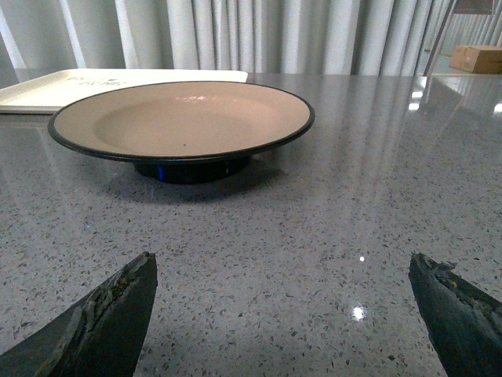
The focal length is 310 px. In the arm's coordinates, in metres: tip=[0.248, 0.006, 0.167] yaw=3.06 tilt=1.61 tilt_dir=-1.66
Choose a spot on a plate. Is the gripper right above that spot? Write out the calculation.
Plate: at (166, 125)
Spot straight below the gripper: (274, 368)
Error right in the image ≈ -0.098 m
Error up in the image ≈ 0.244 m
Image right, in the arm's axes = (cos(yaw), sin(yaw)) = (cos(3.06), sin(3.06)) = (-0.997, 0.082)
Image up, in the arm's axes = (-sin(yaw), cos(yaw)) = (-0.082, -0.997)
Move = error right · image right + error up · image up = -0.098 · (-0.997, 0.082) + 0.244 · (-0.082, -0.997) = (0.078, -0.251) m
Target = tip + move = (0.248, 0.006) + (0.078, -0.251) = (0.326, -0.245) m
Distance to move = √(0.078² + (-0.251)²) = 0.263 m
Lined up (within 0.02 m)? 0.263 ≥ 0.02, so no
